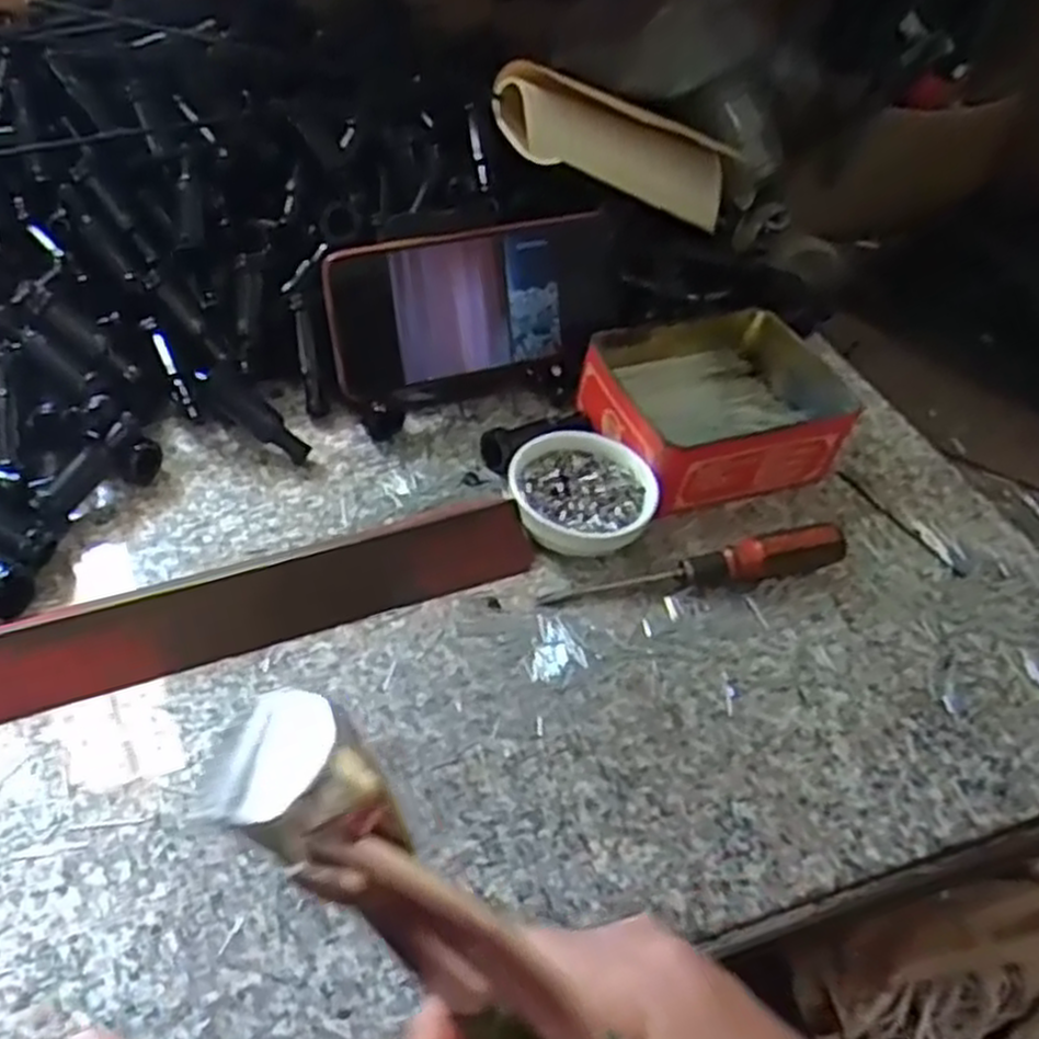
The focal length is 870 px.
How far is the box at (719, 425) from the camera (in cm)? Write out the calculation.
Edges: (576, 407), (862, 407)
True span across the view ≈ 15.9 cm
Span in pixels = 862 - 576 = 286 px
Distance from the camera = focal length * true span / span in pixels = 870 * 15.9 / 286 = 48.4 cm
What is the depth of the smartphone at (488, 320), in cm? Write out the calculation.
Edges: (327, 328), (616, 283)
True span across the view ≈ 16.0 cm
Span in pixels = sqrt((616 - 327)^2 + (328 - 283)^2) = 292 px
Distance from the camera = focal length * true span / span in pixels = 870 * 16.0 / 292 = 47.7 cm
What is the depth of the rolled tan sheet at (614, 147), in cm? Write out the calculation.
Edges: (493, 95), (723, 193)
True span across the view ≈ 16.7 cm
Span in pixels = sqrt((723 - 493)^2 + (193 - 95)^2) = 250 px
Distance from the camera = focal length * true span / span in pixels = 870 * 16.7 / 250 = 58.1 cm
